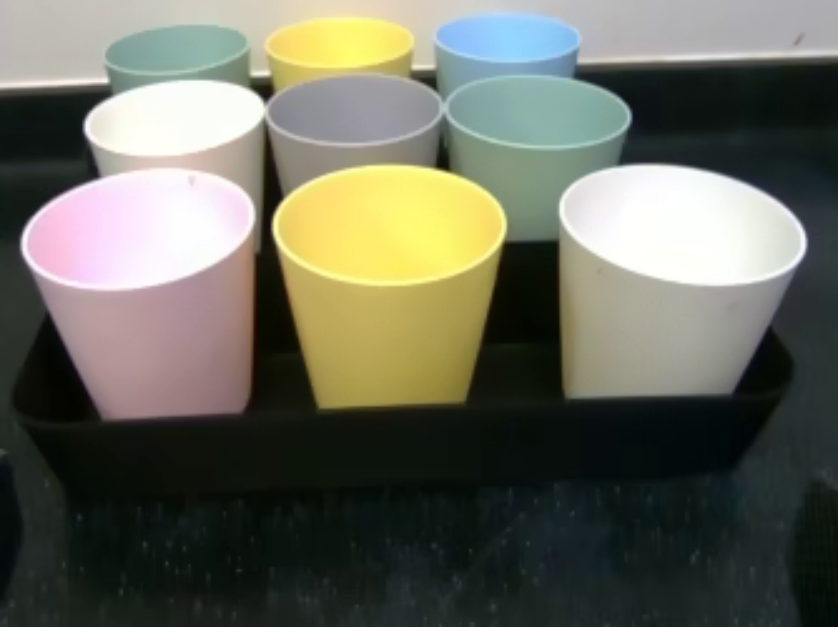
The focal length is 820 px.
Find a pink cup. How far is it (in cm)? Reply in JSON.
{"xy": [136, 242], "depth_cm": 29.7}
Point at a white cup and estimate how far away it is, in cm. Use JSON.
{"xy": [683, 244], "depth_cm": 29.6}
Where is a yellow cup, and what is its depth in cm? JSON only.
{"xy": [387, 229], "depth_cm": 30.2}
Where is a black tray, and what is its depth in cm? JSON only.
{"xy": [525, 435], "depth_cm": 26.7}
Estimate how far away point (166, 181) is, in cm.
29.4
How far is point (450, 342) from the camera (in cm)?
26.1
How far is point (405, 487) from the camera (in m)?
0.288
